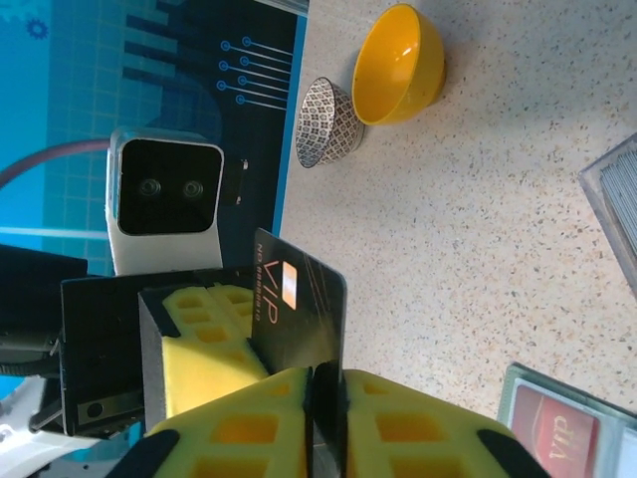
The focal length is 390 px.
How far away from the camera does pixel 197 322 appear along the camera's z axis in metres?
0.138

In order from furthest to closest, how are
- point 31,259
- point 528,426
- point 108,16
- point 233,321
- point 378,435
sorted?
point 108,16, point 528,426, point 31,259, point 233,321, point 378,435

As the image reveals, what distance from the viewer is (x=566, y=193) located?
0.267m

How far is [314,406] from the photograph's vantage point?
8.8 cm

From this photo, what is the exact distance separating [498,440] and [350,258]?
1.513ft

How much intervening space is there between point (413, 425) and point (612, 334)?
9.13 inches

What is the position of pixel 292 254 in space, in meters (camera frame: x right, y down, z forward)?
(-0.007, 0.003, 0.098)

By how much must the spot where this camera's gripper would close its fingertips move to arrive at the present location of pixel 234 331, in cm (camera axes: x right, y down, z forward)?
(-3.1, -0.5, 4.0)

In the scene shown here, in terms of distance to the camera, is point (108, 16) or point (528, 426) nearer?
point (528, 426)

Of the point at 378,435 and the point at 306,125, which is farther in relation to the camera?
the point at 306,125

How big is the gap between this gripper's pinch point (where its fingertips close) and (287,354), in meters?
0.015

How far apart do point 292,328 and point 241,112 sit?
75.2 centimetres

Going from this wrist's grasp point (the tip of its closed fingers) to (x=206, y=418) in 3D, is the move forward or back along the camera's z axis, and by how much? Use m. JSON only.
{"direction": "back", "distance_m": 0.025}

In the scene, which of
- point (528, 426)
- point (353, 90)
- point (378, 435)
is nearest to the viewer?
point (378, 435)

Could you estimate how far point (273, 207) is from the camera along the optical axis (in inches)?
33.11

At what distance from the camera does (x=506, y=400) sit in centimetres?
29.6

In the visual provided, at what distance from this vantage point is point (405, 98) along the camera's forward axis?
0.349 m

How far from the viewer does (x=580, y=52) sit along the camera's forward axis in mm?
265

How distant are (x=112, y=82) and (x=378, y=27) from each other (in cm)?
51.6

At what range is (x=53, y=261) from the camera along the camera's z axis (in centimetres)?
21.9

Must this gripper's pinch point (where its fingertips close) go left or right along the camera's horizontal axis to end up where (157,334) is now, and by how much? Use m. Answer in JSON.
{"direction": "left", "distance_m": 0.055}

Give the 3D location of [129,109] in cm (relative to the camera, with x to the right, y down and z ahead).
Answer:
(-34.3, -24.2, 69.9)

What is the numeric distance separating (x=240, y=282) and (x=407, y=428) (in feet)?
0.377

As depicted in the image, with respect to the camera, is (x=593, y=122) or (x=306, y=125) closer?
(x=593, y=122)

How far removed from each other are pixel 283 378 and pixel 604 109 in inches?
10.96

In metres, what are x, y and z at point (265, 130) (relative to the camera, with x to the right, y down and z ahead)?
(-0.113, -0.232, 0.806)

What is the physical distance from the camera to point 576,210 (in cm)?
26.0
